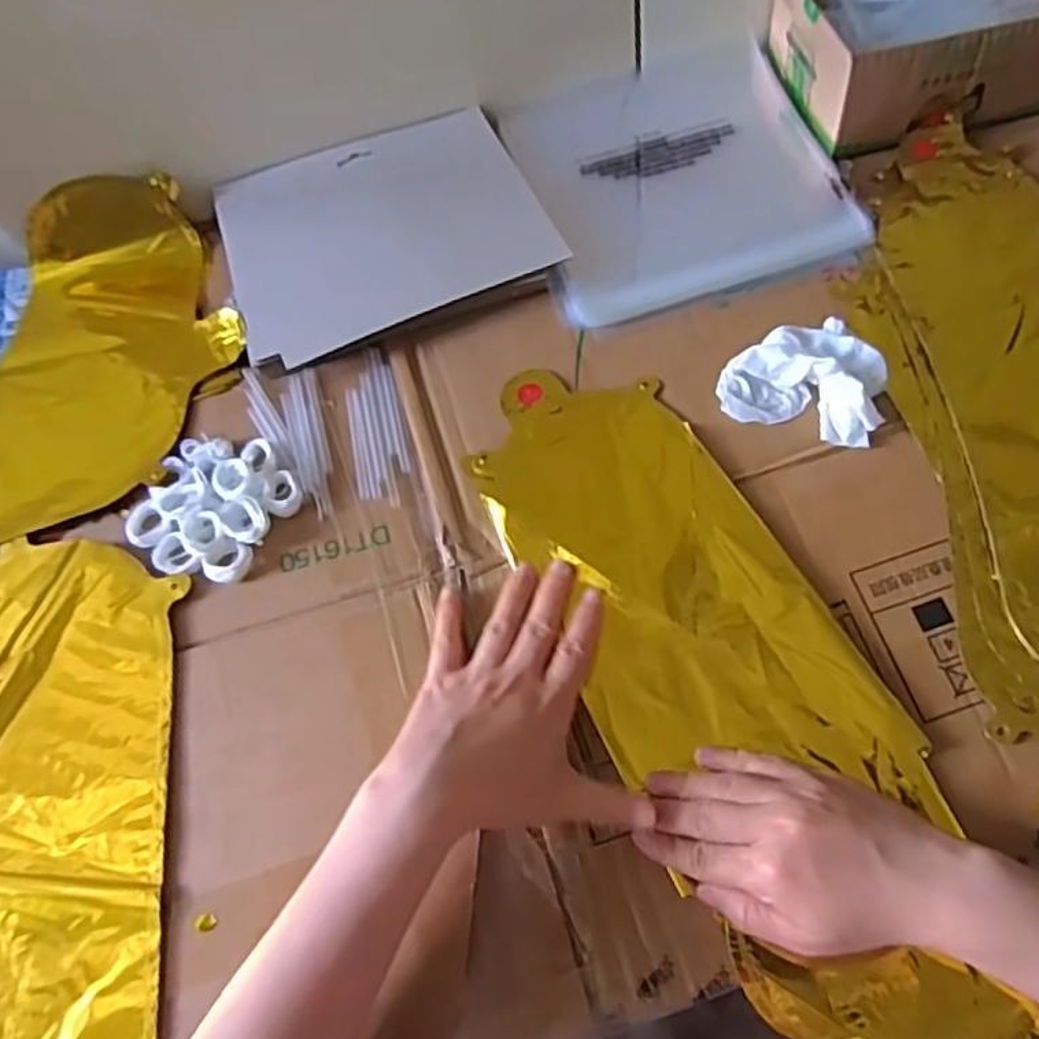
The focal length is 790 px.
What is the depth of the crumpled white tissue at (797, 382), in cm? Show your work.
Opposite edges: (716, 382), (887, 382)
Real size ≈ 10.2 cm
Apparent size = 887 - 716 = 171 px
Depth = focal length · real size / apparent size = 790 · 10.2 / 171 = 47.1 cm
